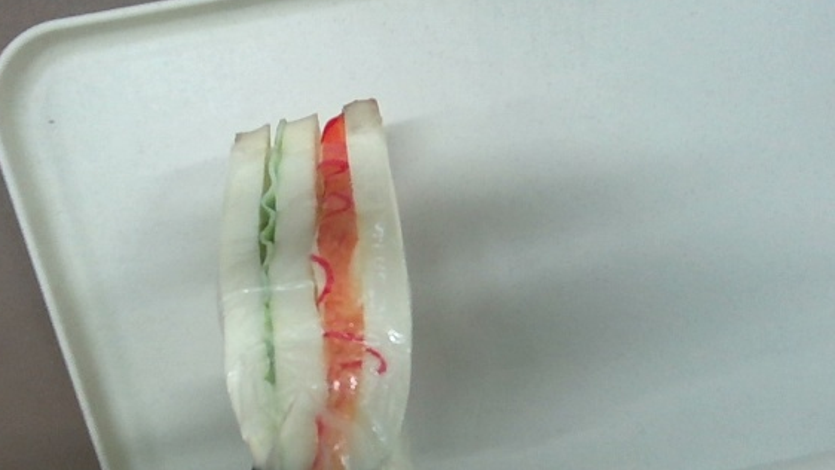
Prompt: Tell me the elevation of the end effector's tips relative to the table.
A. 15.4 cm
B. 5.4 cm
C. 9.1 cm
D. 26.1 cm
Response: C

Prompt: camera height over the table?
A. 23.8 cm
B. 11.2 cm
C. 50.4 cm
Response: A

